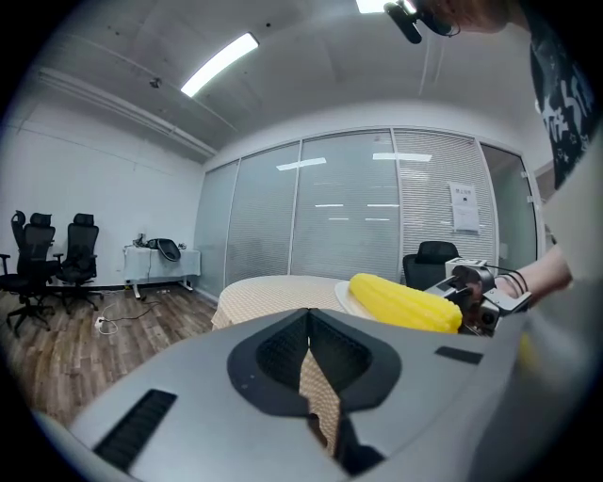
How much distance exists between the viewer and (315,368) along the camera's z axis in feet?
0.974

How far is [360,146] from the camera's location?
1328mm

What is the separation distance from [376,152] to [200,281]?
329.9 cm

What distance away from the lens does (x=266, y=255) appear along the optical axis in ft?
5.498

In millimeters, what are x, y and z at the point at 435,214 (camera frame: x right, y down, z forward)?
(1198, -243, 1008)

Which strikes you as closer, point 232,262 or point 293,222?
point 293,222

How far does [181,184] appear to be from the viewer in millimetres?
2130

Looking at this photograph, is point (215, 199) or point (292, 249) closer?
point (292, 249)

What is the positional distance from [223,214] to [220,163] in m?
1.104

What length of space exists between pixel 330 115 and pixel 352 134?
18.88 inches

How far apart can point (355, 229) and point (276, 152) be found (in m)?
1.490

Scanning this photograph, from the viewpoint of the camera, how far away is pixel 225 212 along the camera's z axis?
2044 mm

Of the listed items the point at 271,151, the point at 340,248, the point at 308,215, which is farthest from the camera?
the point at 271,151

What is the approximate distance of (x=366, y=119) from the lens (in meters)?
1.301

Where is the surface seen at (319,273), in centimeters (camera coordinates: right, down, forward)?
(16.2, 33.2, 141.2)

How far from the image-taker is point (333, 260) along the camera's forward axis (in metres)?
1.368

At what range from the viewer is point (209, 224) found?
2.199 metres
